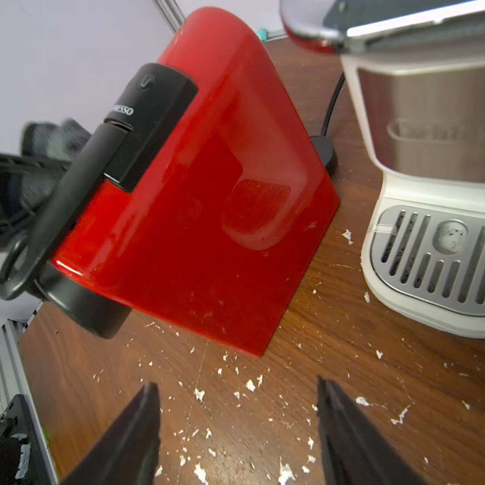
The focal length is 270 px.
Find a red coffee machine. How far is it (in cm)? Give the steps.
Position in the image: (180, 224)
Endpoints: (111, 336), (285, 91)
Apparent size = √((285 - 111)² + (336 - 91)²) = 301 px
Actual size ≈ 20.2 cm
Depth = focal length · actual size / apparent size = 270 · 20.2 / 301 = 18.1 cm
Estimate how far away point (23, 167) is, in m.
0.20
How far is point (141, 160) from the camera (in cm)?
15.1
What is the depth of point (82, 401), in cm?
37.1
